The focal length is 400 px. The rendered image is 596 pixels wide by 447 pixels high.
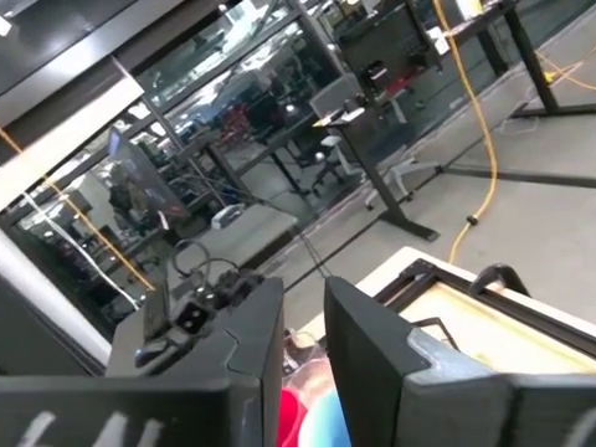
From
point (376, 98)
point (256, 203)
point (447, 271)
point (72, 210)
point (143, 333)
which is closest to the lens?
point (447, 271)

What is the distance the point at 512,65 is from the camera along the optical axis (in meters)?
4.431

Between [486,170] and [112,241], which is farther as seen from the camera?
[112,241]

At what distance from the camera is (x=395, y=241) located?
9.552 ft

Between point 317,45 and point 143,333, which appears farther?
point 317,45

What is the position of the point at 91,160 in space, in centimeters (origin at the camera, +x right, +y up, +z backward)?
(-176.2, 53.5, -330.8)

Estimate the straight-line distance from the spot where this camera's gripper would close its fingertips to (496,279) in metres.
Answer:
0.688

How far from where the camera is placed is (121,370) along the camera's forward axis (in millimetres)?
1206

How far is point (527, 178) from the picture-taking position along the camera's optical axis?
2.630 metres

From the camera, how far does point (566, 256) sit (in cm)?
190.5

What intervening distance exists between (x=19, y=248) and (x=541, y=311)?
374.3 cm

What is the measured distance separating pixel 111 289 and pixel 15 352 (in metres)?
0.924

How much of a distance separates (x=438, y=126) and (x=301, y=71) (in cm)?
146.4

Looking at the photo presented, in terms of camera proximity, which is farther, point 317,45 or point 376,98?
point 317,45

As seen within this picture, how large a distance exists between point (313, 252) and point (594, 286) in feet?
6.841

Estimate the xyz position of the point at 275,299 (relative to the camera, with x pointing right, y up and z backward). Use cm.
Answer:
(-0.5, -1.6, -8.7)

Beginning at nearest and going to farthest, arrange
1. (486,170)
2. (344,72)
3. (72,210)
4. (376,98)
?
(376,98) → (486,170) → (72,210) → (344,72)

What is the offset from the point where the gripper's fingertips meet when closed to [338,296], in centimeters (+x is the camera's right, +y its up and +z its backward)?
(0.6, 0.2, 1.7)

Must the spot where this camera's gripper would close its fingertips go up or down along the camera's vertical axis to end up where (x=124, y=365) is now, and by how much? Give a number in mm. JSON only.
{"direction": "down", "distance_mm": 427}

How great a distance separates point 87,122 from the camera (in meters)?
3.220

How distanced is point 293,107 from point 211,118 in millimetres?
789

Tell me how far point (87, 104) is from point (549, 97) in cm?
358.3

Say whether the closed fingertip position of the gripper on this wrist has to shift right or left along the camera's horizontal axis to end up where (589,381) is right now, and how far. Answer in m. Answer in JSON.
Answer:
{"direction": "right", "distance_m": 0.023}

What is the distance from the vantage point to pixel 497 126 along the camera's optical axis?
3574 millimetres

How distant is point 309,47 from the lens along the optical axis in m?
3.779

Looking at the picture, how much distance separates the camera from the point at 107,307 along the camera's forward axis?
11.651 ft

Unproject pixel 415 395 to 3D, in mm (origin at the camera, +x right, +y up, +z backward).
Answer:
(16, -24, -57)
